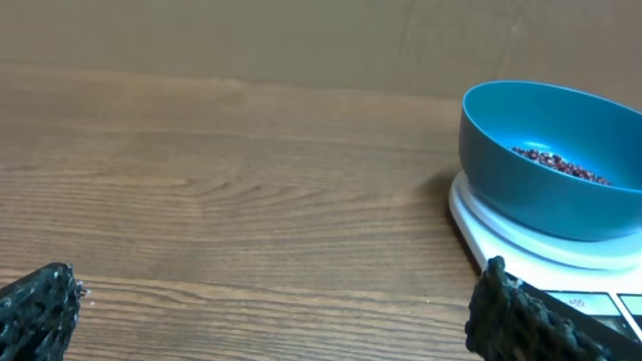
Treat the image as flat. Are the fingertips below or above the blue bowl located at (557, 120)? below
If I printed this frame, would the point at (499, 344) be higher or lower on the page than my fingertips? lower
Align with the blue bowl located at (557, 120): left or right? right
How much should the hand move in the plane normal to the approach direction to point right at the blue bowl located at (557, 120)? 26 centimeters right; 8 centimeters down
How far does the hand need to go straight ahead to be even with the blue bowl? 29 centimeters
